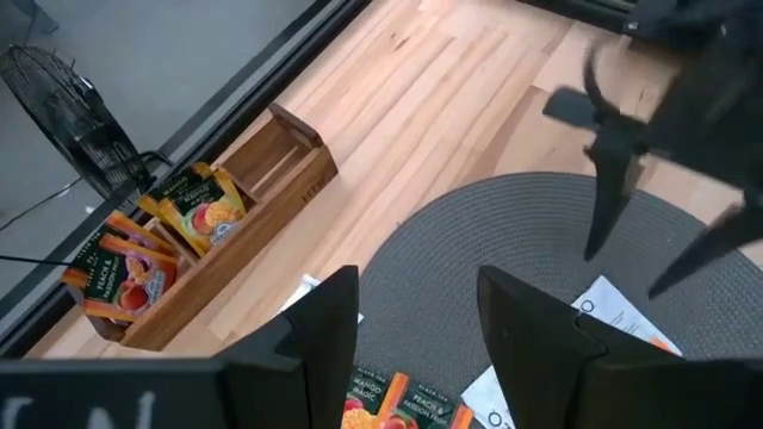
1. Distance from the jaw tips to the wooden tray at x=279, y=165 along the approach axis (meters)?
~0.307 m
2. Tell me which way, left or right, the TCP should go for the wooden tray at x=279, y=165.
Left
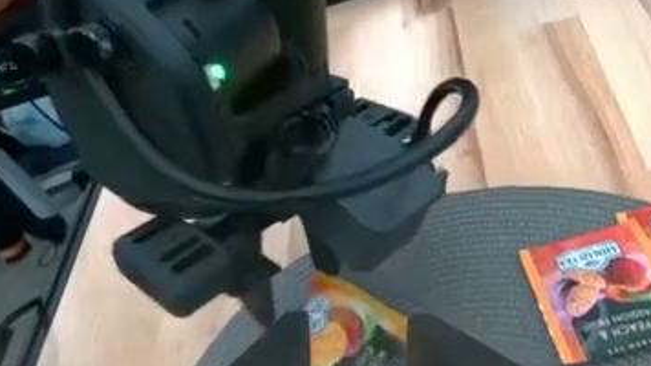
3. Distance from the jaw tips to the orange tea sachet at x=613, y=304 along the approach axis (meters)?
~0.175 m
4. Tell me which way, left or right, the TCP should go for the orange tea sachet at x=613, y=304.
Right
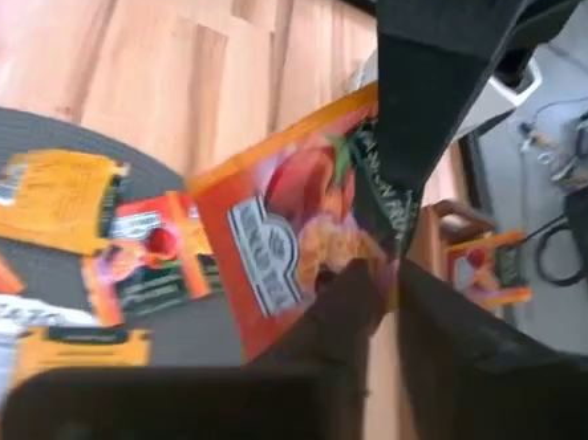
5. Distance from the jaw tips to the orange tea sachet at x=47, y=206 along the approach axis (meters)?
~0.139 m
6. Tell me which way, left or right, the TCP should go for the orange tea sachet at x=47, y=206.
Left
